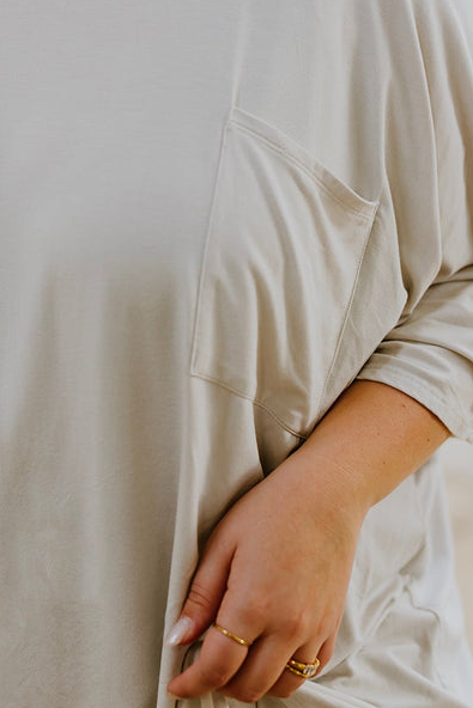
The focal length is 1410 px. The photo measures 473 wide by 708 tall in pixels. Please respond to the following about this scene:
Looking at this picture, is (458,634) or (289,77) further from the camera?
(458,634)

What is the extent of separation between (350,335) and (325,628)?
190mm

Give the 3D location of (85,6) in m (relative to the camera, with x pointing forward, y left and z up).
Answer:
(0.87, 0.09, 0.22)

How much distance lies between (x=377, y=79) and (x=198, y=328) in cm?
20

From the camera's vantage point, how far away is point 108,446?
0.88 m

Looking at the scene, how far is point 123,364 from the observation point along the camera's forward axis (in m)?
0.86

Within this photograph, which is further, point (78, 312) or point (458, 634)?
point (458, 634)

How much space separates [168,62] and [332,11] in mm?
108

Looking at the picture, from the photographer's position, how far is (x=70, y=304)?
0.85m

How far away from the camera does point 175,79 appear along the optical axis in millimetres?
848

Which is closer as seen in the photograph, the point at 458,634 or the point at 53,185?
the point at 53,185

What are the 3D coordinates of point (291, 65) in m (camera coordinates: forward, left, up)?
(0.85, -0.03, 0.18)

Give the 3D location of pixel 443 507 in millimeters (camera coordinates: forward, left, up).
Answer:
(1086, -159, -117)

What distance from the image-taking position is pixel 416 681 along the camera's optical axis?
99cm

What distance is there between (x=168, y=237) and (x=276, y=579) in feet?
0.74

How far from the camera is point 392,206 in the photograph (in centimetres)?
92

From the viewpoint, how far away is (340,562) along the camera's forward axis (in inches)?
35.8

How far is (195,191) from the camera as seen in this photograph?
840 millimetres

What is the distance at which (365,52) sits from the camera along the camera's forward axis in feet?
2.88

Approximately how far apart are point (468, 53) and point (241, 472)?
31cm

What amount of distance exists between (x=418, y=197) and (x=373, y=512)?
22 cm
